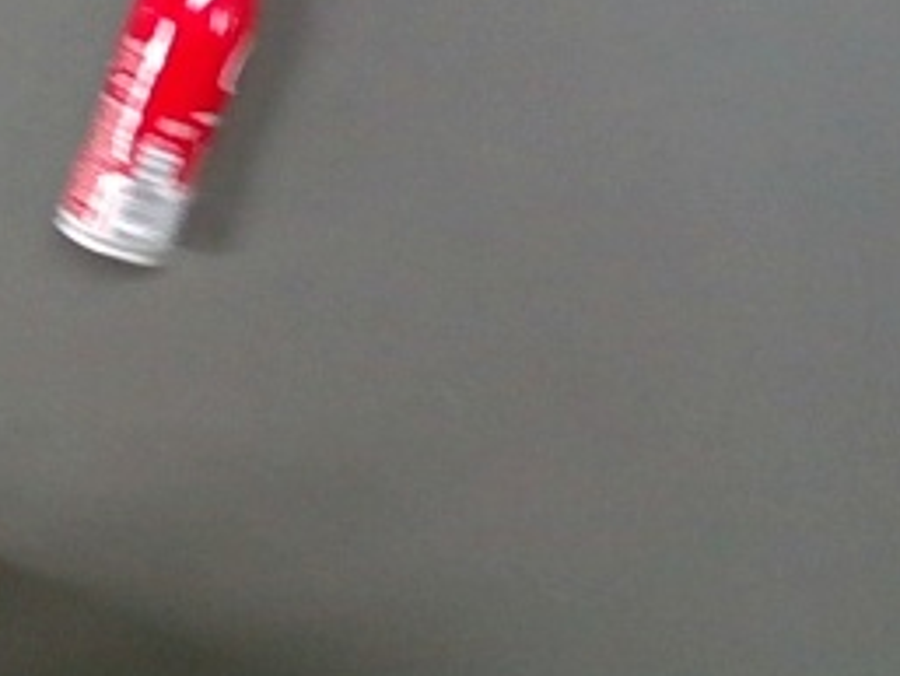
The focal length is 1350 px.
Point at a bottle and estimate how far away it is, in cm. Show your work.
Location: (190, 29)
Edge pixels: (128, 27), (239, 69)
Apparent size = √((239 − 128)² + (69 − 27)²) = 119 px
Physical size ≈ 5.1 cm
Distance = focal length × physical size / apparent size = 1350 × 5.1 / 119 = 57.9 cm
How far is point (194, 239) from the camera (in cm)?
62.9
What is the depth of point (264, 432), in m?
0.646
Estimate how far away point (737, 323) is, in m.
0.625
